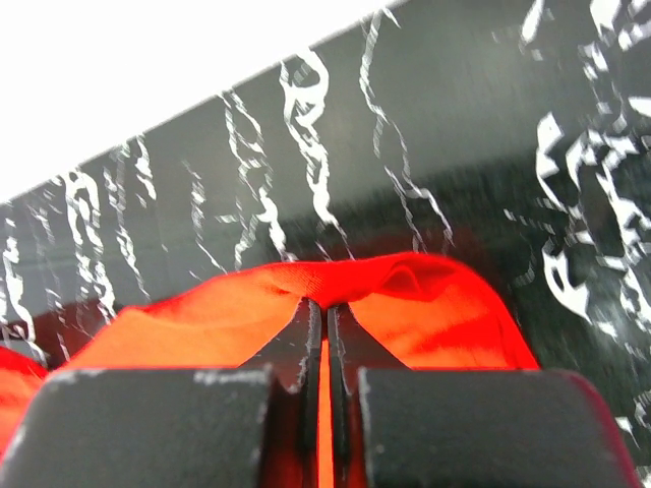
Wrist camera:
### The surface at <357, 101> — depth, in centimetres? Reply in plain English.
From the viewpoint of this photo, the surface at <357, 101> is 19.4 cm away.

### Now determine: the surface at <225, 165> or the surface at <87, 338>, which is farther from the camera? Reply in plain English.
Checking the surface at <225, 165> against the surface at <87, 338>, the farther from the camera turns out to be the surface at <87, 338>.

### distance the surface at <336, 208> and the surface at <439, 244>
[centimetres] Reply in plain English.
The surface at <336, 208> and the surface at <439, 244> are 5.6 cm apart.

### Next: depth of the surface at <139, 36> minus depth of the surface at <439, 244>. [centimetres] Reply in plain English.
The depth of the surface at <139, 36> exceeds that of the surface at <439, 244> by 7.2 cm.

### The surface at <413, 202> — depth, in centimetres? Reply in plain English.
The surface at <413, 202> sits 18.6 cm from the camera.

